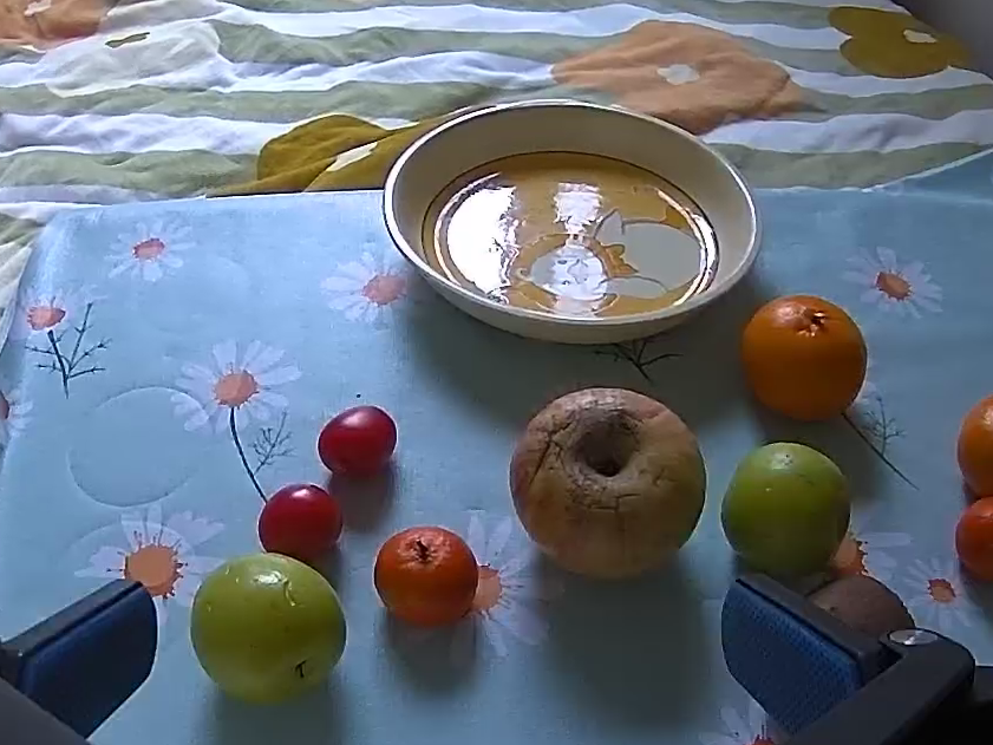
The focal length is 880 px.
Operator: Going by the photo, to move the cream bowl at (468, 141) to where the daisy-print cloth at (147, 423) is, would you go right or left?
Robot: left
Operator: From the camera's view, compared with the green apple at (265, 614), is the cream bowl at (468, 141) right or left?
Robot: right
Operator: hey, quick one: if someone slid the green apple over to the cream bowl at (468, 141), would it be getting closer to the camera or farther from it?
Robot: farther
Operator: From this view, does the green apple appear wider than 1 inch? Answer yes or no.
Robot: Yes.
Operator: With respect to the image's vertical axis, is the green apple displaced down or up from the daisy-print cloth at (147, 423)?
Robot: down
